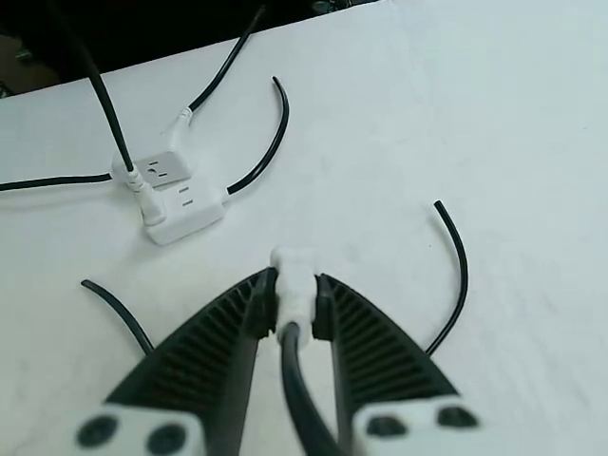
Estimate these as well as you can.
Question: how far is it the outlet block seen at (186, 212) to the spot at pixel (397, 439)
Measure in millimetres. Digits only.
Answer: 220

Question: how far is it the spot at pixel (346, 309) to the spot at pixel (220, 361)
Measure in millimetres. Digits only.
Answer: 36

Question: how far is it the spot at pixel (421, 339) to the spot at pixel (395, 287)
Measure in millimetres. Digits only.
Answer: 31

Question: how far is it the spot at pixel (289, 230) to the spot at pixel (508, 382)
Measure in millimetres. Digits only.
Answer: 142

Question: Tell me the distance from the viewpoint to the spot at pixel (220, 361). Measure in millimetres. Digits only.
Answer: 93

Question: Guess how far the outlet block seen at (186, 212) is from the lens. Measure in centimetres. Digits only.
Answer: 26.9

